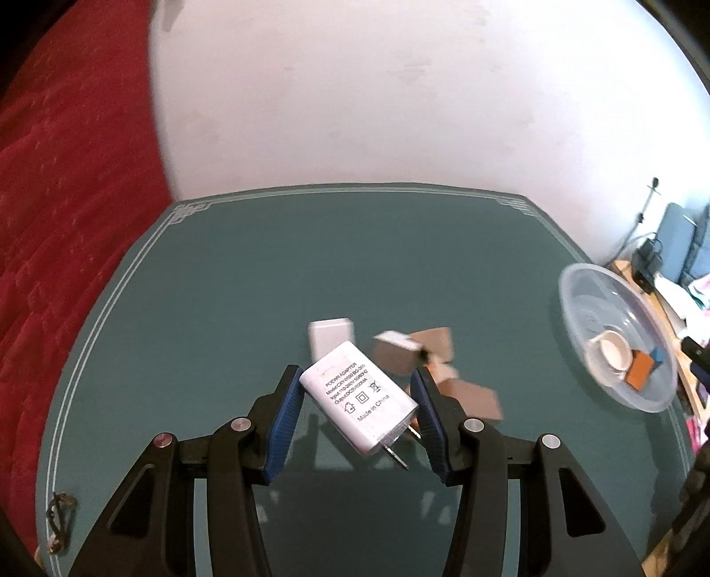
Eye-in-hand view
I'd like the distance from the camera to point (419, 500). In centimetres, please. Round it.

About 14 centimetres

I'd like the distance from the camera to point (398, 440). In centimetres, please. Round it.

About 17 centimetres

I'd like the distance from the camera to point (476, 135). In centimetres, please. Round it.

About 43 centimetres

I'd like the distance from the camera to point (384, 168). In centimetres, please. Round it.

About 49 centimetres

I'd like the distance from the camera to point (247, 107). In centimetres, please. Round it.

About 39 centimetres

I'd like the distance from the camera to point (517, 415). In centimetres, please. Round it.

About 18 centimetres

